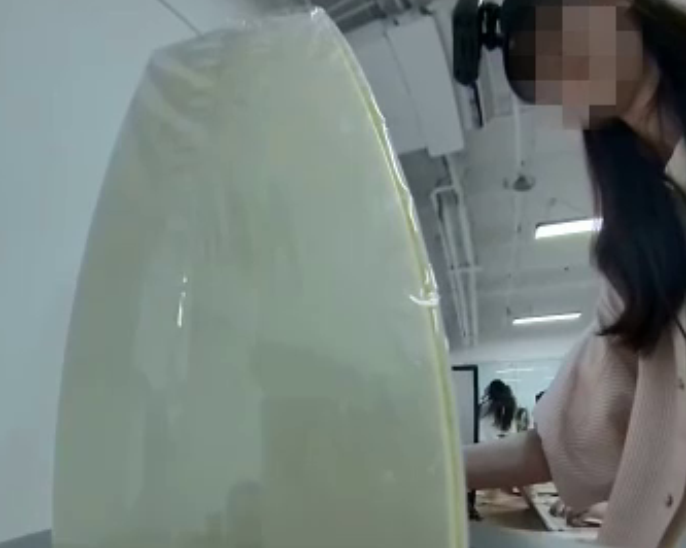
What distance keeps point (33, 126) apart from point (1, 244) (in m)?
0.237

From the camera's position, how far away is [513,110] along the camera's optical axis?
6.898 ft

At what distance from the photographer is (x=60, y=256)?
1.348 ft

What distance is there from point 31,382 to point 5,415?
6.9 cm

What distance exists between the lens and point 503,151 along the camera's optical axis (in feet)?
8.407

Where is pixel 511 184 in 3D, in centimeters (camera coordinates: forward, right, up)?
(285.6, 153.4, 85.6)

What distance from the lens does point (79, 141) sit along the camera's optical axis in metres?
0.472

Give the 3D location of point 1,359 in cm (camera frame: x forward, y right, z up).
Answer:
(27.9, -50.2, -9.2)

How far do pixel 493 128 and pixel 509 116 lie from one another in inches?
7.46

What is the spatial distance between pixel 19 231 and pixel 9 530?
0.496 metres

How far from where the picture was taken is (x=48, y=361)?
351mm

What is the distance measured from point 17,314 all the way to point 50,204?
0.202 meters

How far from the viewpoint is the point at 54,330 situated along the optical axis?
374mm

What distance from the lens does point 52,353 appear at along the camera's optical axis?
0.361 metres

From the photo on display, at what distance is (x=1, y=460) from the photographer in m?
0.227

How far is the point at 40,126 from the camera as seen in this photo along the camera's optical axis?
40.5 cm

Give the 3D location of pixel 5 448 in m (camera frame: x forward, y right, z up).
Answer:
(0.240, -0.497, -0.228)
